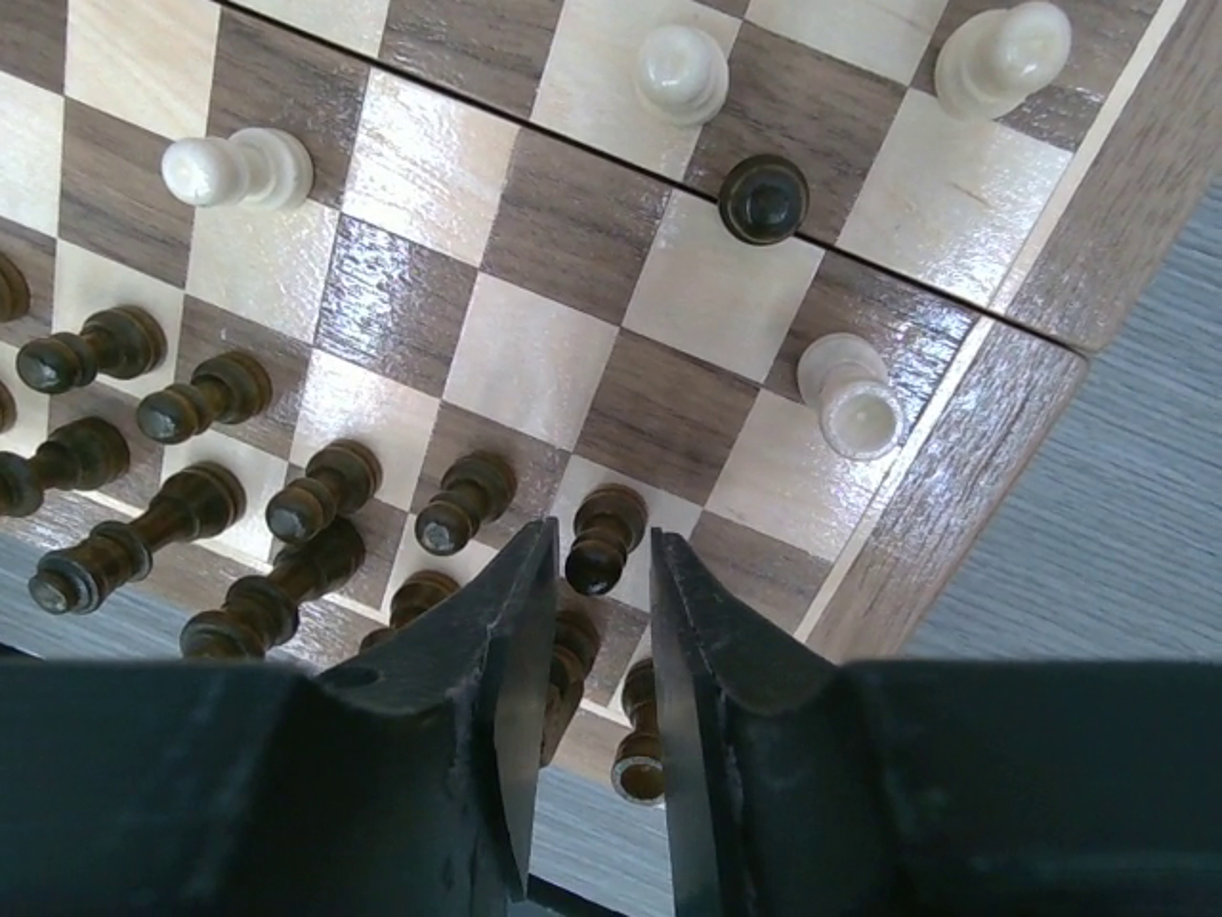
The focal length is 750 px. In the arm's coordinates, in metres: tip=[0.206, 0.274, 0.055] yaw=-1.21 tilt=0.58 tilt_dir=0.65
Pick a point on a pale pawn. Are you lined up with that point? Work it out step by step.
Pale pawn: pixel (260, 170)
Going straight down, the gripper lands at: (599, 548)
Offset right in the picture ≈ -0.062 m
Offset up in the picture ≈ 0.070 m
Picture right, in the arm's axes = (cos(yaw), sin(yaw)) = (cos(-1.21), sin(-1.21)) = (0.353, -0.936)
Picture up, in the arm's axes = (-sin(yaw), cos(yaw)) = (0.936, 0.353)
Move = offset right * picture right + offset up * picture up = -0.062 * (0.353, -0.936) + 0.070 * (0.936, 0.353) = (0.044, 0.083) m
New position = tip + move = (0.206, 0.274) + (0.044, 0.083) = (0.250, 0.357) m
Distance to move = sqrt(0.044^2 + 0.083^2) = 0.094 m
Lined up (within 0.02 m)? 0.094 >= 0.02, so no
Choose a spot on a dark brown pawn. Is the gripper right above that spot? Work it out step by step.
Dark brown pawn: pixel (121, 342)
Going straight down, the gripper lands at: (599, 548)
Offset right in the picture ≈ -0.104 m
Offset up in the picture ≈ 0.036 m
Picture right, in the arm's axes = (cos(yaw), sin(yaw)) = (cos(-1.21), sin(-1.21)) = (0.353, -0.936)
Picture up, in the arm's axes = (-sin(yaw), cos(yaw)) = (0.936, 0.353)
Move = offset right * picture right + offset up * picture up = -0.104 * (0.353, -0.936) + 0.036 * (0.936, 0.353) = (-0.003, 0.110) m
New position = tip + move = (0.206, 0.274) + (-0.003, 0.110) = (0.203, 0.384) m
Distance to move = sqrt((-0.003)^2 + 0.110^2) = 0.110 m
Lined up (within 0.02 m)? 0.110 >= 0.02, so no
